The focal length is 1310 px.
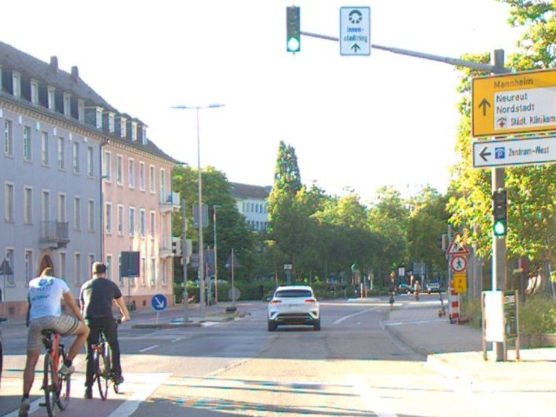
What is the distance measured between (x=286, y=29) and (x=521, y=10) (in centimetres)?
616

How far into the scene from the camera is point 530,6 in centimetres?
2800

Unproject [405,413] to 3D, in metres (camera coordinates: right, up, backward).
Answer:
(1.61, -2.46, -16.38)

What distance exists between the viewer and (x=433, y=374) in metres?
24.0

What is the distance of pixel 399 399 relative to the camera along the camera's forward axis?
59.9 ft

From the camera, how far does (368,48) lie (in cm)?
2479

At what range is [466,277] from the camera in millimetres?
44577

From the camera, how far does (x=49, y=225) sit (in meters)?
79.6

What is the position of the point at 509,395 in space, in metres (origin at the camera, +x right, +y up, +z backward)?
(3.30, -2.54, -18.41)

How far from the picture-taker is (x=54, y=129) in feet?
265

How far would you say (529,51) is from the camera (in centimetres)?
2876

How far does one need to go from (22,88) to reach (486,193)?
53006 millimetres

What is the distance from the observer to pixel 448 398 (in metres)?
18.4

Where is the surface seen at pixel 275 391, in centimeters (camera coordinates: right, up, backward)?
(-3, -265, -1980)
